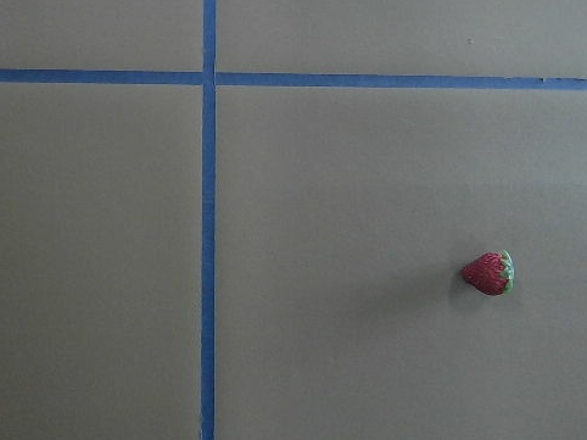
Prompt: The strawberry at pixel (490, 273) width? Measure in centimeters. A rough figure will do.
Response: 4 centimeters

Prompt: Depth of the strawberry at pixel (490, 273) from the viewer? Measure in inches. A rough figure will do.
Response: 16 inches

